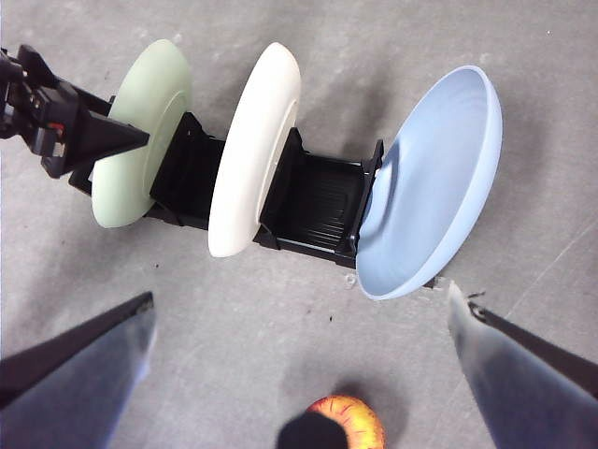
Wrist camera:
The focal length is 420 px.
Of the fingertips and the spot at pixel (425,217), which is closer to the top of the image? the spot at pixel (425,217)
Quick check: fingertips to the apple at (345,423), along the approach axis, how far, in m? 0.137
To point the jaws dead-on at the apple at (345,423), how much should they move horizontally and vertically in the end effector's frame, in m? right 0.031 and down 0.194
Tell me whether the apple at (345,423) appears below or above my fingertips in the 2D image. below
